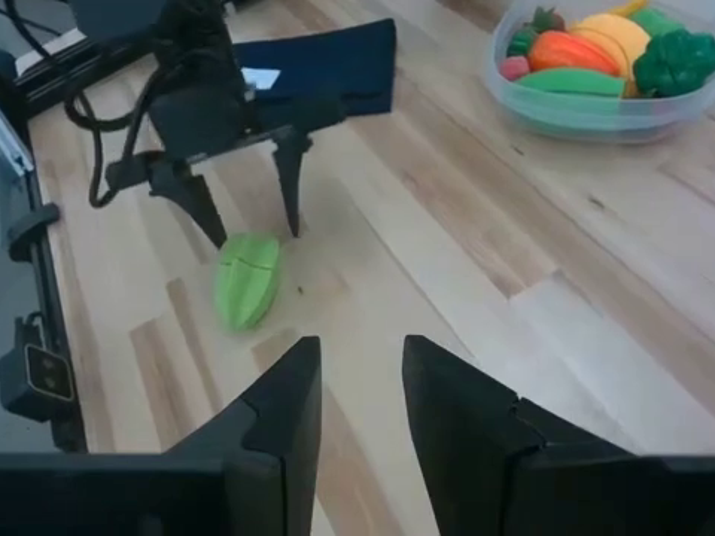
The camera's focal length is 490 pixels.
Tell me which way, left or right, the TCP should go for the toy produce at (678, 61). -> right
How far in front of the tool tip does the toy produce at (678, 61) sit along the gripper's axis, ignoring sideways offset (m)? Number only. -> 0.269
